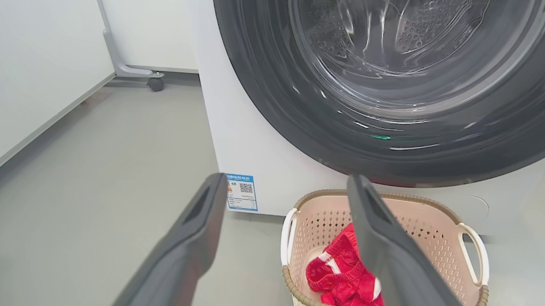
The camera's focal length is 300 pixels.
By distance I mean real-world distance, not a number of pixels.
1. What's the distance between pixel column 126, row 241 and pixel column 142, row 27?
816mm
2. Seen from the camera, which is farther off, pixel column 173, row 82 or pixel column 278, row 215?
Pixel column 173, row 82
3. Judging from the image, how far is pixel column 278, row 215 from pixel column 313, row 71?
327mm
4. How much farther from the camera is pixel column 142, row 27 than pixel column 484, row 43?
736mm
